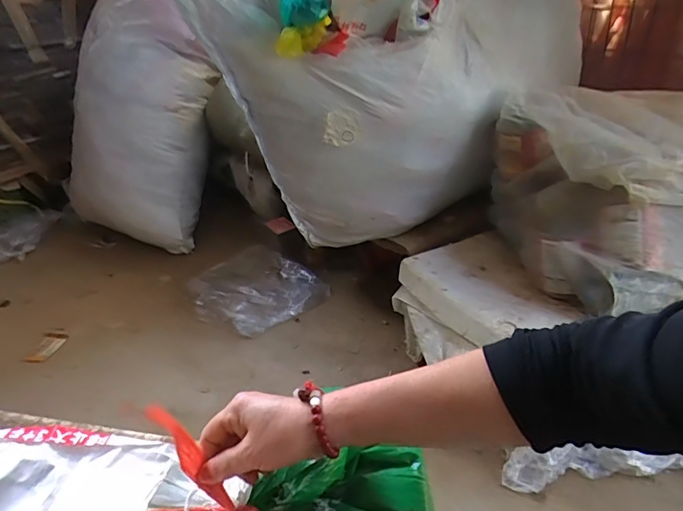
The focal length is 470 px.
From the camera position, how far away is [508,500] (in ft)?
2.65

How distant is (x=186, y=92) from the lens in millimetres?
1635

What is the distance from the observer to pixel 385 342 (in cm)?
115.9

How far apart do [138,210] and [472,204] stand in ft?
3.71

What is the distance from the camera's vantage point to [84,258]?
172.9 centimetres

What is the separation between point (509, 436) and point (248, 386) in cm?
82.5

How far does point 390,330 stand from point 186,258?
82.3 centimetres

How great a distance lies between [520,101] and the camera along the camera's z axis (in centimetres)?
89.9

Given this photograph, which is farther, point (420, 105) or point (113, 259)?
point (113, 259)

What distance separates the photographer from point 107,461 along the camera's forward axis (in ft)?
2.27

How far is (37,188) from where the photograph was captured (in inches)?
74.58

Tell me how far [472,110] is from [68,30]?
5.451 ft

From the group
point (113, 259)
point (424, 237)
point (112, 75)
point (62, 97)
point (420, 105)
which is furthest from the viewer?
point (62, 97)

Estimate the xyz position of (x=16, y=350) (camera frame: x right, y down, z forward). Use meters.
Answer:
(-0.899, 0.263, 1.289)

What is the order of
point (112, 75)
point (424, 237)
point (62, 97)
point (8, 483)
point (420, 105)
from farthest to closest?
point (62, 97) → point (112, 75) → point (424, 237) → point (420, 105) → point (8, 483)

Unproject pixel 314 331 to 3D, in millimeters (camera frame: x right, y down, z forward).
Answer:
(-72, 205, 1251)

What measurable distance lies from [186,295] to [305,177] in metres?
0.61

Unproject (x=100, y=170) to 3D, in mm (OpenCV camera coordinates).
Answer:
(-831, -294, 1608)

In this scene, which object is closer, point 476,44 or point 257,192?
point 476,44

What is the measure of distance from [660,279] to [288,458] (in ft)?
2.43

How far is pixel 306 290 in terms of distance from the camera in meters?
1.38

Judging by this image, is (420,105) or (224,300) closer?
(420,105)

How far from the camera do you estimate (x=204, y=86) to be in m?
1.66
